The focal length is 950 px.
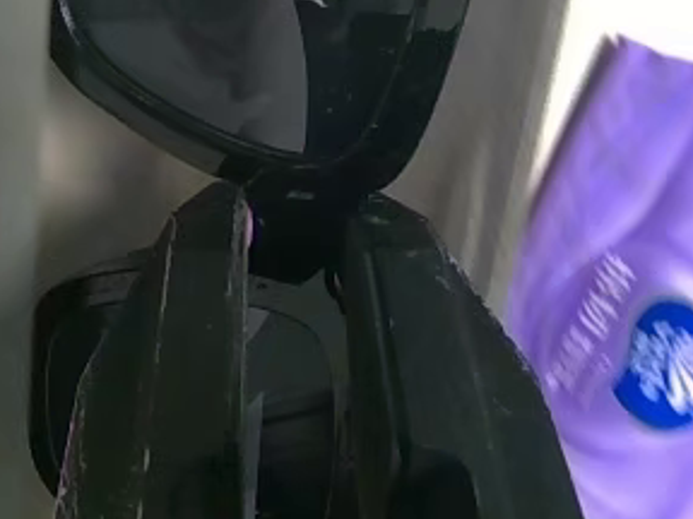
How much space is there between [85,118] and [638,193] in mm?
123

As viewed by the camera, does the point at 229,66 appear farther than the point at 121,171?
No

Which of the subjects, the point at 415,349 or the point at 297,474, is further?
the point at 297,474

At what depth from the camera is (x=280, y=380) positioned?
0.429 ft

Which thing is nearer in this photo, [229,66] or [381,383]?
[381,383]

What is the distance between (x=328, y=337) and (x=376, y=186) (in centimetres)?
2.3

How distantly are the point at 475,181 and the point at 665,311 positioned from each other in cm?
8.3

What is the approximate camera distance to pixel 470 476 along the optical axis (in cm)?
8.2

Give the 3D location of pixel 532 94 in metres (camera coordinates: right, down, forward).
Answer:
(0.025, -0.022, 0.132)

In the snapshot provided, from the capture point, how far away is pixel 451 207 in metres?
0.15

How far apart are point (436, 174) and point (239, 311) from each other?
5.8 centimetres

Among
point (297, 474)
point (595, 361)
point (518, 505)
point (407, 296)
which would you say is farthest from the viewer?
point (595, 361)

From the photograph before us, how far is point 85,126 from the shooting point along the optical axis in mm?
147

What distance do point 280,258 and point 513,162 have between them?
0.04 meters

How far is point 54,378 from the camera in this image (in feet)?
0.43

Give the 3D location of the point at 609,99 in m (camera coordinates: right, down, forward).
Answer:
(0.058, -0.036, 0.220)

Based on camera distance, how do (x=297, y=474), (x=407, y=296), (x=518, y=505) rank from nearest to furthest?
(x=518, y=505) → (x=407, y=296) → (x=297, y=474)

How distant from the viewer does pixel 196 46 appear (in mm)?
116

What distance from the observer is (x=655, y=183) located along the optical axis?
212 mm

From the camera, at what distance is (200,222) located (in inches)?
4.50

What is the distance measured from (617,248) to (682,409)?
35 millimetres

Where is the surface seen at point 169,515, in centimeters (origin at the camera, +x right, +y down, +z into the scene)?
(-1.4, 2.0, 7.7)

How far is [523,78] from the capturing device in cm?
13.3
